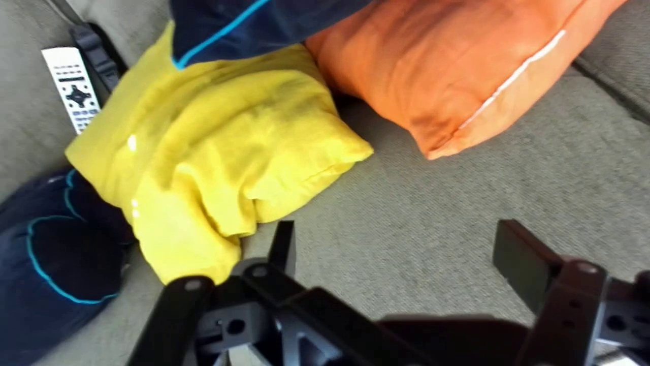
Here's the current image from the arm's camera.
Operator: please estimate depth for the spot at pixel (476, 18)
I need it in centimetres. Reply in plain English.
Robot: The distance from the camera to the spot at pixel (476, 18) is 33.1 cm.
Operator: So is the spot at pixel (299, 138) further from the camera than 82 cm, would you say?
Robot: no
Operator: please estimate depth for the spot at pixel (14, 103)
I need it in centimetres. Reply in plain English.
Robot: The spot at pixel (14, 103) lies at roughly 62.5 cm from the camera.
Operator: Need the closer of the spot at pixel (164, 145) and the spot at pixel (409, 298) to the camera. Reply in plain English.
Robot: Measured from the camera, the closer of the spot at pixel (164, 145) and the spot at pixel (409, 298) is the spot at pixel (409, 298).
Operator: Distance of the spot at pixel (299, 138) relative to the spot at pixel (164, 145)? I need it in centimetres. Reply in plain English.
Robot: A string stretched from the spot at pixel (164, 145) to the spot at pixel (299, 138) would measure 16.9 cm.
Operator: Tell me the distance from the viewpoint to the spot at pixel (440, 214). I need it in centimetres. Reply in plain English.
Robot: Relative to the camera, the spot at pixel (440, 214) sits at a depth of 41.6 cm.
